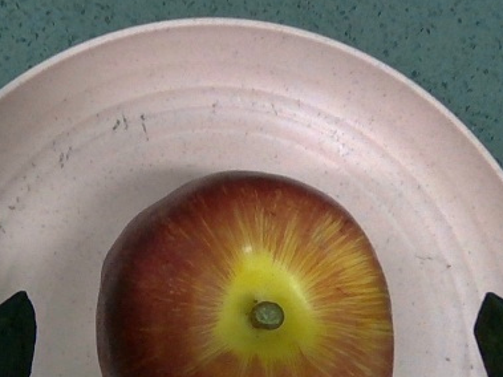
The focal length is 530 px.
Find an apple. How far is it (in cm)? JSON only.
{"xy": [244, 329], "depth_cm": 11.3}
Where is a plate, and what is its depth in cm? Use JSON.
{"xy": [25, 194], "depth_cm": 17.5}
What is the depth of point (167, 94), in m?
0.189
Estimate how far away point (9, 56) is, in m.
0.197
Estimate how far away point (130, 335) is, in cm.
11.2
